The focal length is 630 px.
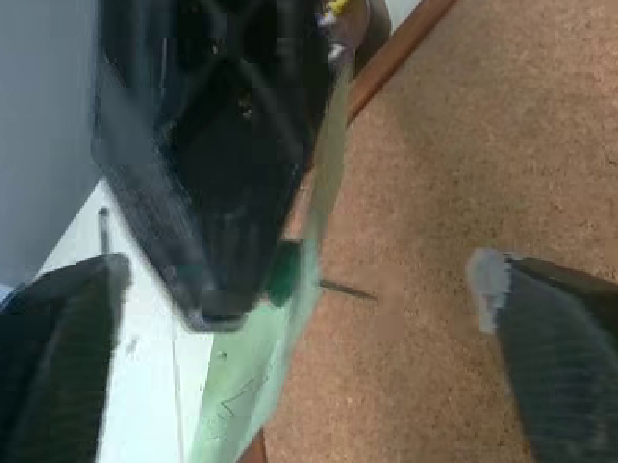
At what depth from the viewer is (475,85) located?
22.5cm

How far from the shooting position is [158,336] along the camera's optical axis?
1.259 feet

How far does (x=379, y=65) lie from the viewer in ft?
0.900

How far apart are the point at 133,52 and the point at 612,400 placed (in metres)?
0.067

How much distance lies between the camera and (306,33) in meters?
0.076

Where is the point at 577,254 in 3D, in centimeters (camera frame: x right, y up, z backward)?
(7.0, -0.6, -16.8)

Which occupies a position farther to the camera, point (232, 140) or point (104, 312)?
point (104, 312)

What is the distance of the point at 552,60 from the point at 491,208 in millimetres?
51

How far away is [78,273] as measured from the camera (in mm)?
88

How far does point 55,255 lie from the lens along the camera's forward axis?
0.694m

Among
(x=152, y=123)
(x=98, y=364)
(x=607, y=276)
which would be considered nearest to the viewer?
(x=152, y=123)

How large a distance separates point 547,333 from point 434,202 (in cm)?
13.5

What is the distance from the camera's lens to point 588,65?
7.44 inches

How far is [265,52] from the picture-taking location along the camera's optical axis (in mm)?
72

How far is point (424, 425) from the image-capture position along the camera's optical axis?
18.6 cm

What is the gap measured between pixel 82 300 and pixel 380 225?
0.169m

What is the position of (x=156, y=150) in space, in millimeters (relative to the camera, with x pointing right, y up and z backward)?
(-16, 9, -65)

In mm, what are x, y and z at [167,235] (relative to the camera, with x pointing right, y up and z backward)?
(-15, 0, -66)

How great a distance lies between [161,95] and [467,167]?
16.3 centimetres

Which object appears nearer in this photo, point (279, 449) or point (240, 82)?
point (240, 82)

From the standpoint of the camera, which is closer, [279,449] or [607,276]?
[607,276]

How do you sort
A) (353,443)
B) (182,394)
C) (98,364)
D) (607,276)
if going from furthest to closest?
(182,394), (353,443), (607,276), (98,364)

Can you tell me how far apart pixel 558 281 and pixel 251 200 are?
0.146 feet
